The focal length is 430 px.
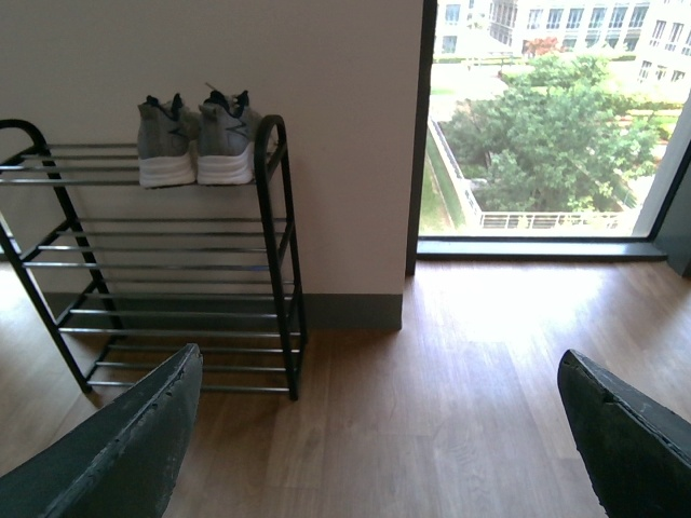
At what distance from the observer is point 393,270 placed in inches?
38.25

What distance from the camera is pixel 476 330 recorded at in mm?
1130

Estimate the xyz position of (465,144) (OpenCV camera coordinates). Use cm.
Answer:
(35.7, -35.7, 127.3)

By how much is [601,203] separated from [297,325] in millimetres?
1058

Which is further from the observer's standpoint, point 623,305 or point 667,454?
point 623,305

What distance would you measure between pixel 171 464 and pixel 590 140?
4.782ft

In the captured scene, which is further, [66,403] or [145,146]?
[66,403]

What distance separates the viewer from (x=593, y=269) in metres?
1.35

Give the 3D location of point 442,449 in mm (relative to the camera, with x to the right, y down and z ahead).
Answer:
(191, 367, 847)

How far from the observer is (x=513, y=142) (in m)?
1.27

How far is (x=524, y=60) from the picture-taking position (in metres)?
1.15

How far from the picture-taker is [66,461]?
0.207 ft

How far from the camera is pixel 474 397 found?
0.95 metres

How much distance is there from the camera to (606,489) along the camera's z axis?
0.274 ft

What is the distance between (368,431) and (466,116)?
0.90m

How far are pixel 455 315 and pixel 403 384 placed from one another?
29.2 centimetres

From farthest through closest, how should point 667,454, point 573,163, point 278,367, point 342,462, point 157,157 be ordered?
point 573,163 > point 278,367 > point 342,462 > point 157,157 > point 667,454
